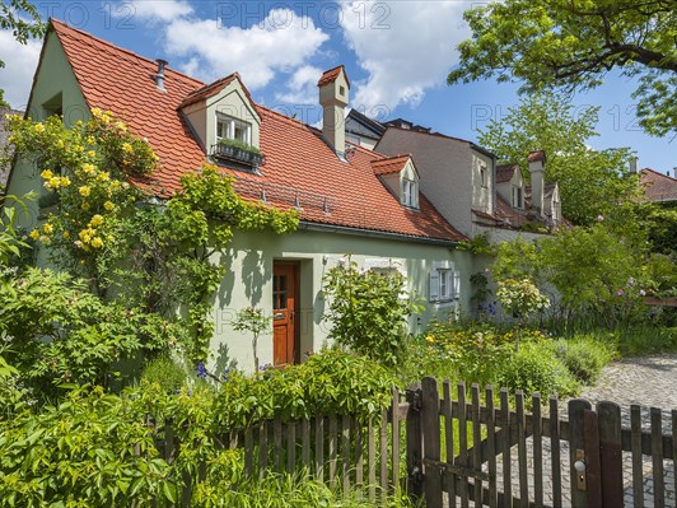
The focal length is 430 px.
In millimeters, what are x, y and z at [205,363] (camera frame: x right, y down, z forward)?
(-2383, 1961, 7683)

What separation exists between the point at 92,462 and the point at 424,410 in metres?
2.54

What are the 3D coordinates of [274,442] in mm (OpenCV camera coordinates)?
(-539, 1582, 3596)

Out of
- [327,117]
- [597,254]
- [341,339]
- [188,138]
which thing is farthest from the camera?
[327,117]

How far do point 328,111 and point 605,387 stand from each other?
1093cm

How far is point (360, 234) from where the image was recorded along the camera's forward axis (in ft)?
35.6

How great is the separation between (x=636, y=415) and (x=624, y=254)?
1087 centimetres

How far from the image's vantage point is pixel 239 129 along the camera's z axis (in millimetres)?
10249

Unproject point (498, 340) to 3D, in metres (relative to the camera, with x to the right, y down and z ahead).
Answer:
(3.49, 1.89, 9.31)

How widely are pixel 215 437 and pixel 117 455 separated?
2.78 ft

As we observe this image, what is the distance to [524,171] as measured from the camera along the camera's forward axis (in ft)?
87.2

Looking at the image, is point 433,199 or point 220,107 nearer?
point 220,107

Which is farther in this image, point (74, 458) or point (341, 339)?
point (341, 339)

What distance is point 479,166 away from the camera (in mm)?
15647

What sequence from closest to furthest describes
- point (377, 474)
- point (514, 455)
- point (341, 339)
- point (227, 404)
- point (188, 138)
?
point (227, 404) < point (377, 474) < point (514, 455) < point (341, 339) < point (188, 138)

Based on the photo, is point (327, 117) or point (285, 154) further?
point (327, 117)

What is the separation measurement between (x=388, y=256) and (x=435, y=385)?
8.31 m

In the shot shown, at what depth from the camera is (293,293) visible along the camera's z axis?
998 centimetres

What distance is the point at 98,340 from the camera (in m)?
5.88

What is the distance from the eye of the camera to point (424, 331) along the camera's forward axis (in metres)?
12.6

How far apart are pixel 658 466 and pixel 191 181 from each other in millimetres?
7094

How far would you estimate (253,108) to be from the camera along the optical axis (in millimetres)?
10176

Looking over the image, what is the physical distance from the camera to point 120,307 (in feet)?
21.2
